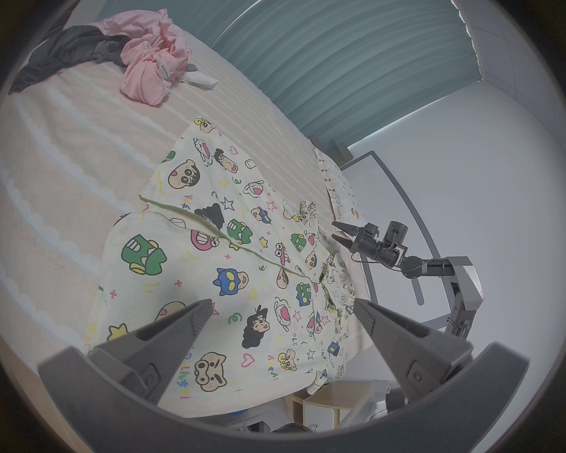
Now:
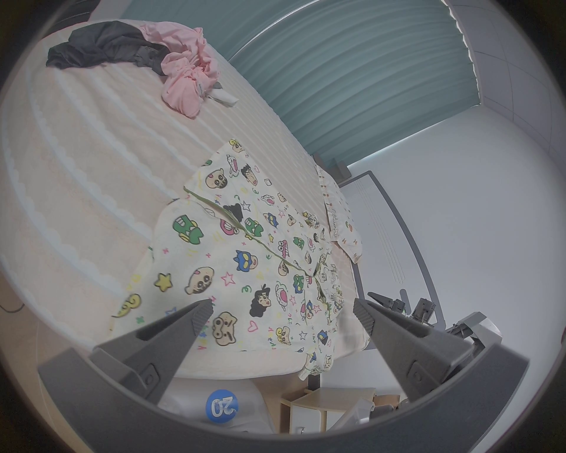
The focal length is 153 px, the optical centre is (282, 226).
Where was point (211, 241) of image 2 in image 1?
[179, 265]
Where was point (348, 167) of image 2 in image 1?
[349, 148]
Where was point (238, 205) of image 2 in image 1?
[216, 205]
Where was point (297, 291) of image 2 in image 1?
[302, 303]
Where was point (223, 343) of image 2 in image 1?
[211, 389]
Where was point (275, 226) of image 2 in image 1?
[268, 225]
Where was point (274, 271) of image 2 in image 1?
[272, 285]
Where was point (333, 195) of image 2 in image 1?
[335, 179]
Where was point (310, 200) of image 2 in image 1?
[311, 187]
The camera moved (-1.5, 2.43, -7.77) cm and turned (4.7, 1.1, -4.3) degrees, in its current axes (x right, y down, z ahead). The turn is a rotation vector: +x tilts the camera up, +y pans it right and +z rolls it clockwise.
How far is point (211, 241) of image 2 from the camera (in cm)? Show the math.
In image 1: (179, 265)
Lens distortion: too large to triangulate
Estimated depth ~ 22.5 cm
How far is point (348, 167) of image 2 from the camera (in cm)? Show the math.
In image 1: (349, 148)
Lens distortion: too large to triangulate
Estimated depth ~ 167.0 cm
